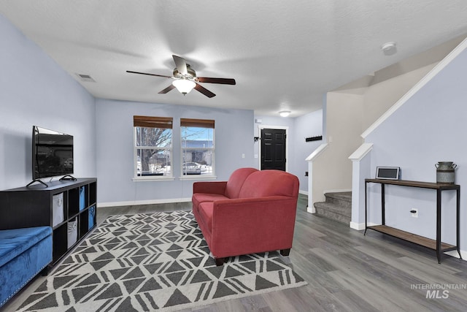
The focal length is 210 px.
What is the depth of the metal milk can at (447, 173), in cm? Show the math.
Endpoints: (446, 161), (446, 183)
Real size: about 24.1 cm
Size in pixels = 183 - 161 = 22 px
Depth = focal length * real size / size in pixels = 210 * 24.1 / 22 = 230.0 cm
